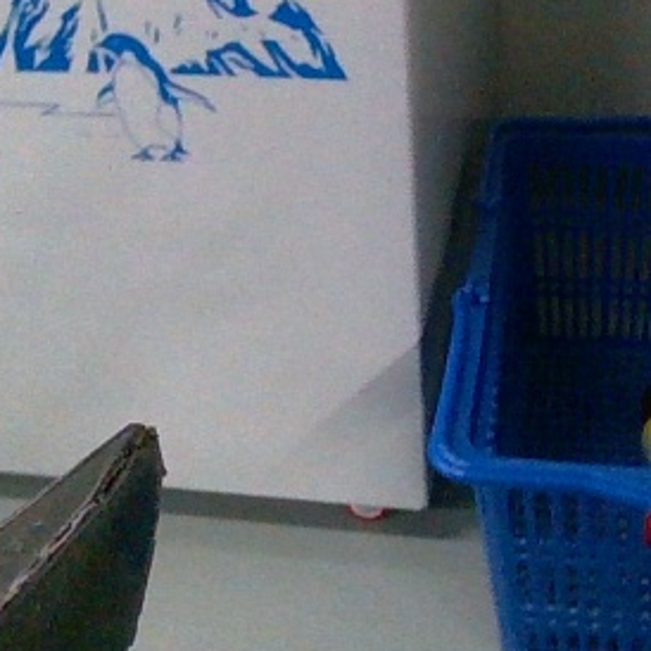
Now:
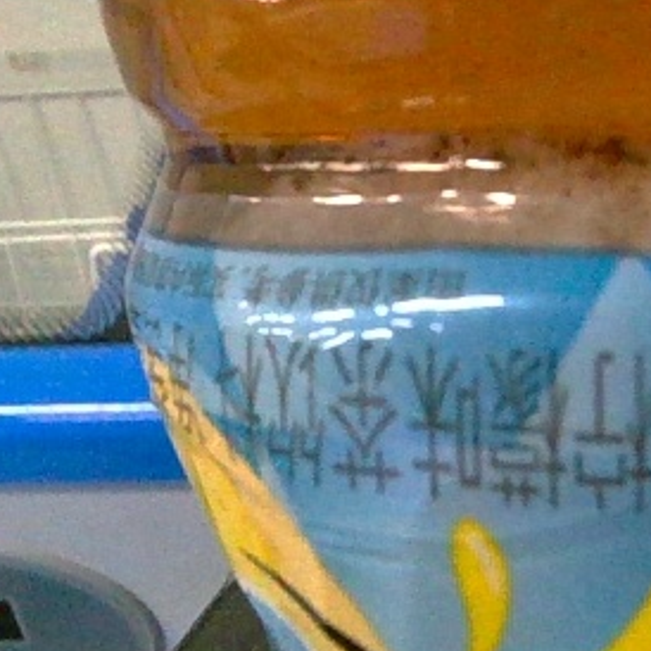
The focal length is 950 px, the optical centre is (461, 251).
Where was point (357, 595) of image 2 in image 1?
moved
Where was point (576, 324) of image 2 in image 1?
out of view
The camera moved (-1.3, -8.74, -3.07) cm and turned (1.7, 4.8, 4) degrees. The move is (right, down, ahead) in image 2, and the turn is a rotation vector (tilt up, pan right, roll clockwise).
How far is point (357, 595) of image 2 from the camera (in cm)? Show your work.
Match in image 1: it moved, so can't triangulate
Depth by eye ≈ 5.9 cm
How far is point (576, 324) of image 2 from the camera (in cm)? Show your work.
Match in image 1: out of view, so can't triangulate
Depth by eye ≈ 5.4 cm
